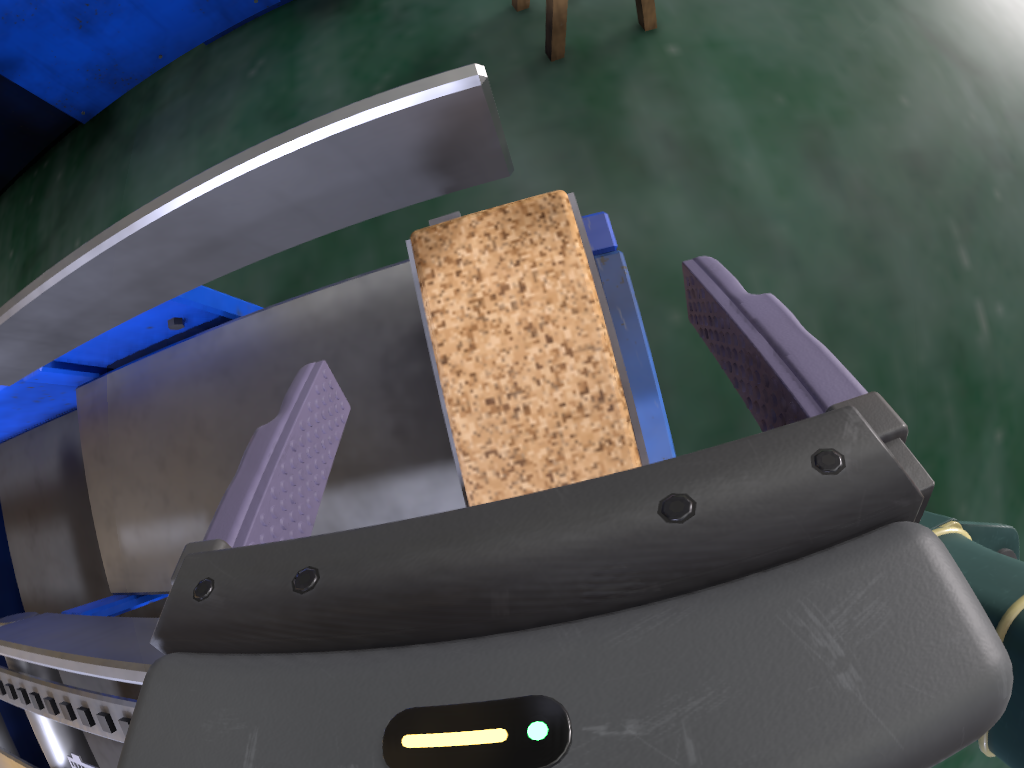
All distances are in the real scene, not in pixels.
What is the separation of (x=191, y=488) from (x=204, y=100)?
1597 millimetres

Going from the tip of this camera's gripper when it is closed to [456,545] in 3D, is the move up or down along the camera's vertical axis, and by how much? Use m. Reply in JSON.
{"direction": "down", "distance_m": 0.034}

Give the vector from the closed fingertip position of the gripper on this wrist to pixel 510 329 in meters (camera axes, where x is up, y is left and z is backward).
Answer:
(0.005, -0.002, -0.027)

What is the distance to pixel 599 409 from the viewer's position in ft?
0.568

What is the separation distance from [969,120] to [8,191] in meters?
3.830

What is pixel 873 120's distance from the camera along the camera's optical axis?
3.357ft

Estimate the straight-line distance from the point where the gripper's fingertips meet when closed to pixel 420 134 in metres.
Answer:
0.104

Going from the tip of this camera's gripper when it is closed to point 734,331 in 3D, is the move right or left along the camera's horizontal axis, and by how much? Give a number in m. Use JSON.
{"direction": "right", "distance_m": 0.053}

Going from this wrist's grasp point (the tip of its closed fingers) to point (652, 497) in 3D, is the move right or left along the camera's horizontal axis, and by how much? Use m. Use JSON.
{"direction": "right", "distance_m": 0.019}

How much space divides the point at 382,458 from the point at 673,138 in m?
1.106

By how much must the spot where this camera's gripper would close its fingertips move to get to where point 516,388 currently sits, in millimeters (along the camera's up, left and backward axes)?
(-15, -4, -25)

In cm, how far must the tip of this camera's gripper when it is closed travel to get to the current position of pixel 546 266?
4.1

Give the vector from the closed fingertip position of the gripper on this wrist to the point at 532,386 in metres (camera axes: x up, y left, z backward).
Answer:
(-0.015, -0.009, -0.025)

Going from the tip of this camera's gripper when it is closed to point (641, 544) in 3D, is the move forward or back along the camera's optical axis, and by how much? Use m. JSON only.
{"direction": "back", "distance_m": 0.096}

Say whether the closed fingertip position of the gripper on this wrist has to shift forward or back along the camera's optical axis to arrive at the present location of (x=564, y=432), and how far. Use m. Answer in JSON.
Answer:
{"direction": "forward", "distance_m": 0.022}

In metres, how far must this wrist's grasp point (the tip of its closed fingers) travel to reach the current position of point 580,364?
0.035

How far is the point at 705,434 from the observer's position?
1040mm

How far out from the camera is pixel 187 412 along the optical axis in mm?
340

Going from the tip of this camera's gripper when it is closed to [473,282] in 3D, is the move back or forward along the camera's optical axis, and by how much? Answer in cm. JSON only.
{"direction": "forward", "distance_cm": 3.0}

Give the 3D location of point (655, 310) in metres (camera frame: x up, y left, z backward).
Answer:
(0.158, -0.309, -1.072)
